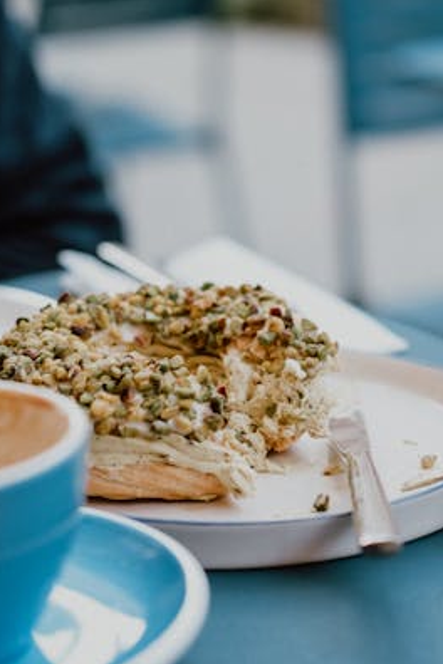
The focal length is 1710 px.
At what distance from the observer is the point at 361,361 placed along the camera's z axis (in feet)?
3.13

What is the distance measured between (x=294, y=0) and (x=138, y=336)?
6.74 metres

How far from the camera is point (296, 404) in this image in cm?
84

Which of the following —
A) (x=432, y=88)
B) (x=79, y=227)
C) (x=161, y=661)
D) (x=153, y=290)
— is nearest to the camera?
(x=161, y=661)

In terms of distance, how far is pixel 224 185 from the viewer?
163 inches

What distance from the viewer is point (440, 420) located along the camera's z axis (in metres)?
0.89

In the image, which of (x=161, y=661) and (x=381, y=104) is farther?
(x=381, y=104)

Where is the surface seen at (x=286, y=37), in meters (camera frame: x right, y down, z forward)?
(0.28, -1.28, 7.40)

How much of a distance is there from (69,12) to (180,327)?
2.78 meters

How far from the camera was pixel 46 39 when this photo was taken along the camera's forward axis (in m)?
3.61

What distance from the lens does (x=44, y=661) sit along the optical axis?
0.66m

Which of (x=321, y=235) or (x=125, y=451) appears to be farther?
(x=321, y=235)

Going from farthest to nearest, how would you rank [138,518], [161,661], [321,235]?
[321,235] > [138,518] > [161,661]

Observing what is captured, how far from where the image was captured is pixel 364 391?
935mm

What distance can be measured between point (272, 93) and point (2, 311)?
527cm

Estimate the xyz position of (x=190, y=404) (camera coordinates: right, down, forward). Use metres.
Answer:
(-0.01, 0.03, 0.79)

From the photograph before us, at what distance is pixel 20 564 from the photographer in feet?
2.05

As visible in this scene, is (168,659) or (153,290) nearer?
(168,659)

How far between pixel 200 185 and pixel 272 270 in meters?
3.93

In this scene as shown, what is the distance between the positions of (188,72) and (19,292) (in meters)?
5.82

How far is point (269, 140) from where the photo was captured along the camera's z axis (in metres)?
5.48

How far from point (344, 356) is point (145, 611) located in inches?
12.2

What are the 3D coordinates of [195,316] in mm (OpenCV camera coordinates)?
(-13, -8, 882)
